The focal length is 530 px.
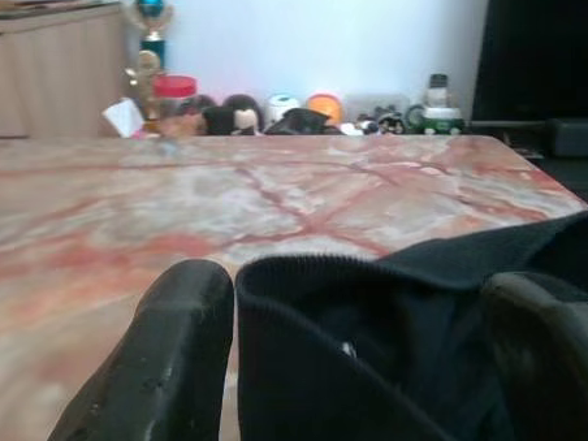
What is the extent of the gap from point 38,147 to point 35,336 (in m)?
0.495

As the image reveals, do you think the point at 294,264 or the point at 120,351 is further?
the point at 294,264

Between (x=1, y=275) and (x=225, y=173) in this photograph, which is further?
(x=225, y=173)

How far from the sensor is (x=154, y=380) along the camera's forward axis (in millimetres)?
63

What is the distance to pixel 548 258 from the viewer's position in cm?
14.6

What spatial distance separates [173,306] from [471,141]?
758 mm

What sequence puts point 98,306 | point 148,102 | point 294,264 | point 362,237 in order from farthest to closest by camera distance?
point 148,102 > point 362,237 > point 98,306 > point 294,264

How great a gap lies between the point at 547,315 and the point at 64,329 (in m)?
0.343

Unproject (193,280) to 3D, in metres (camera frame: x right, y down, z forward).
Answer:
(-0.017, 0.010, 0.090)

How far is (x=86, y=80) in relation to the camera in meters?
1.023

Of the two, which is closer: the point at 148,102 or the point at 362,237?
the point at 362,237

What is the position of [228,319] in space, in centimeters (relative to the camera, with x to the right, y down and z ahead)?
(-1.2, 1.9, 9.8)

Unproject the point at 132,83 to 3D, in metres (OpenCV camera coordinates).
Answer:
(-0.381, -0.320, 1.256)

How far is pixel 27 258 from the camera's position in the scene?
44.8 centimetres

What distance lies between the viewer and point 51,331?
1.160 ft

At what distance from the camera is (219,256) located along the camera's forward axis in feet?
1.452

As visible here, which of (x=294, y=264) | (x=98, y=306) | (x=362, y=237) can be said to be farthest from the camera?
(x=362, y=237)

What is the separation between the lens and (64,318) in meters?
0.367

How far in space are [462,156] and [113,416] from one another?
69.6 cm

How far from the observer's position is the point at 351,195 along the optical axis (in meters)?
0.563

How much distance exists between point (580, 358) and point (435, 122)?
1.341 metres

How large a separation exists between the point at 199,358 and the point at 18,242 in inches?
18.27

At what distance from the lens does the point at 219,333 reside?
0.088m
